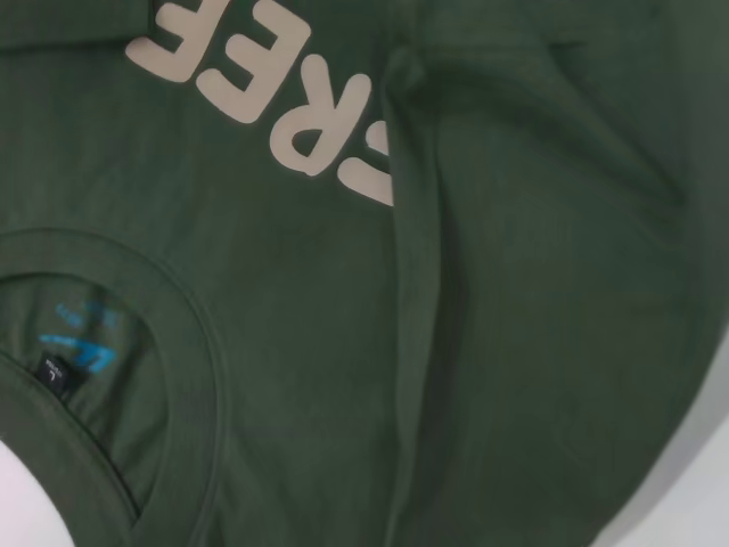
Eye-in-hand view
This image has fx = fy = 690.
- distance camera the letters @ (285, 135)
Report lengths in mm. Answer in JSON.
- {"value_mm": 307}
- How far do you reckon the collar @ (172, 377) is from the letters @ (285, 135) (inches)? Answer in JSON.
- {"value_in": 4.6}
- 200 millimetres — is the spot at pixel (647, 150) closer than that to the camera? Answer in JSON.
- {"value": false}
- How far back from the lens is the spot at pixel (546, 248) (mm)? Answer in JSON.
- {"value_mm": 280}
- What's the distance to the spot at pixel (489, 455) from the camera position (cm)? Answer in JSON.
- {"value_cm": 26.4}
